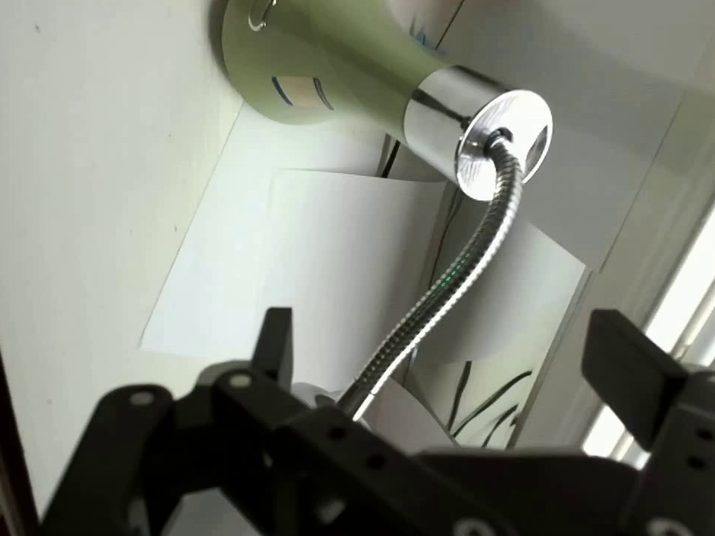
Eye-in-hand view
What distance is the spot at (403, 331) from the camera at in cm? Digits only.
23.9

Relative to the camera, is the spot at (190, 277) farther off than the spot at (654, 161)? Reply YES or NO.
YES

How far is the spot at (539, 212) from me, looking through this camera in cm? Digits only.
48.0

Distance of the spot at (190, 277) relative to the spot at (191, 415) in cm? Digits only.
44.3

